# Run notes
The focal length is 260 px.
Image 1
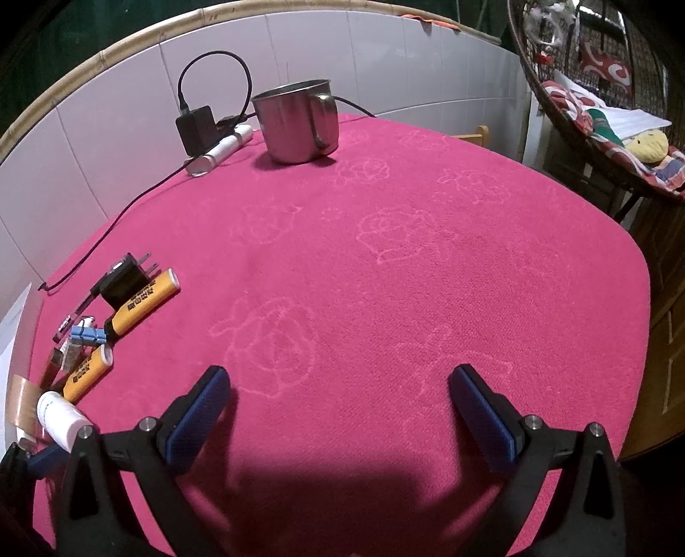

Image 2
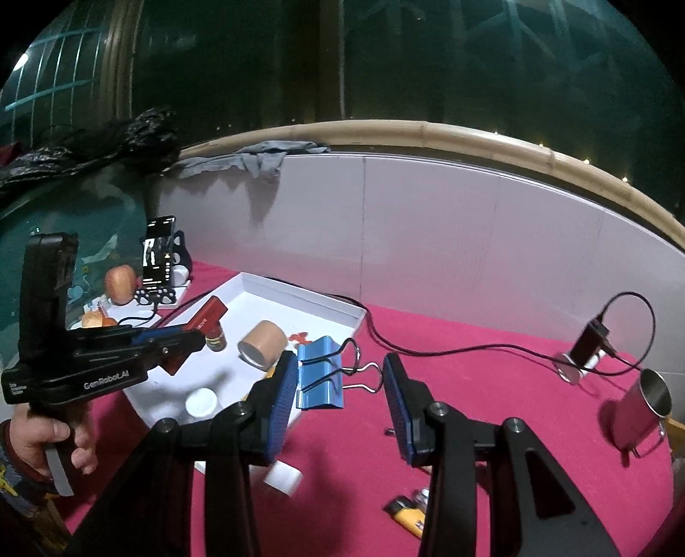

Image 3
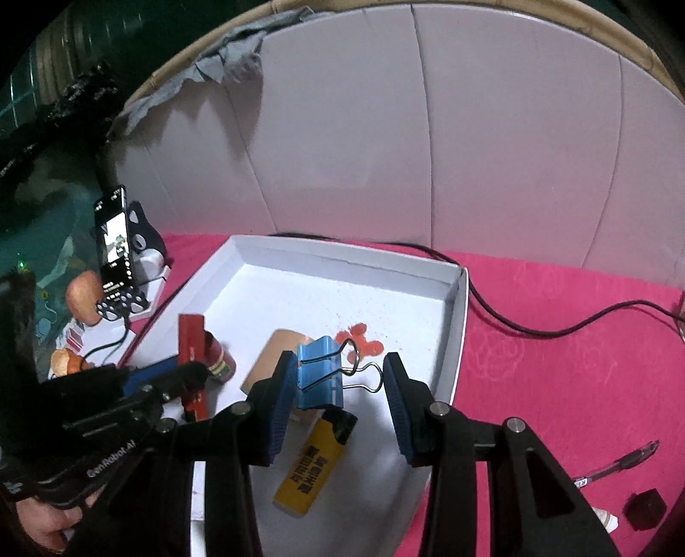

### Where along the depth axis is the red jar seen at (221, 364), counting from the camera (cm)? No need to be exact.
It's about 19 cm away.

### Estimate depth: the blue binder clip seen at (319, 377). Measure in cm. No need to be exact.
11 cm, roughly.

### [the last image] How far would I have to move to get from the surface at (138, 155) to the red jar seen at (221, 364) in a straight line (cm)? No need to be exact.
The distance is about 38 cm.

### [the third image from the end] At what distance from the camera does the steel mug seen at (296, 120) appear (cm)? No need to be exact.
It's about 23 cm away.

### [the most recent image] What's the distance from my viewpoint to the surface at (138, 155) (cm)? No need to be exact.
29 cm.

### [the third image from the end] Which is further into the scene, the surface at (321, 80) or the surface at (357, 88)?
The surface at (357, 88) is further.

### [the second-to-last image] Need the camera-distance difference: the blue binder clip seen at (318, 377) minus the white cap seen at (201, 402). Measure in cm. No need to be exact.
Depth difference is -11 cm.

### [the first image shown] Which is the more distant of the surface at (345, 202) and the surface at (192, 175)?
Looks like the surface at (192, 175).

